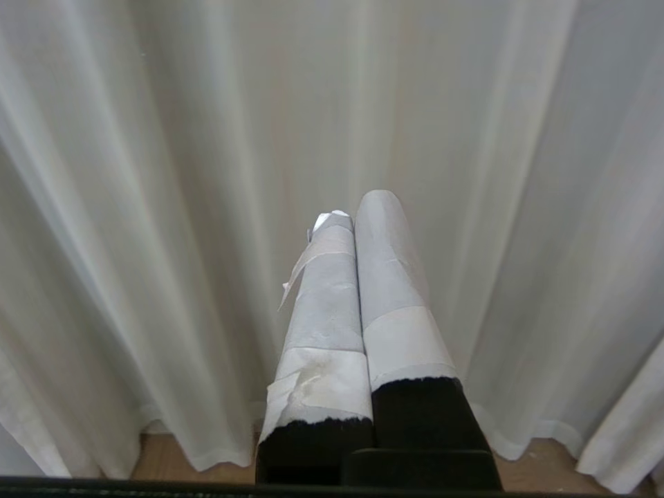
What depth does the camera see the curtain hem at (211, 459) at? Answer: 1.135 meters
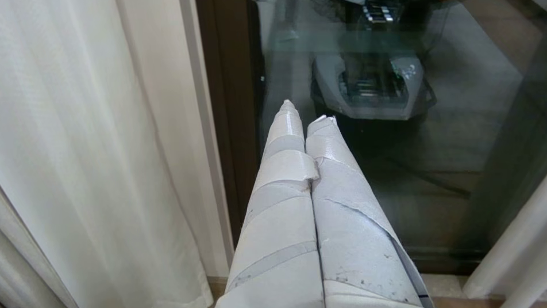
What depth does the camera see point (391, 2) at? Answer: 0.738 meters
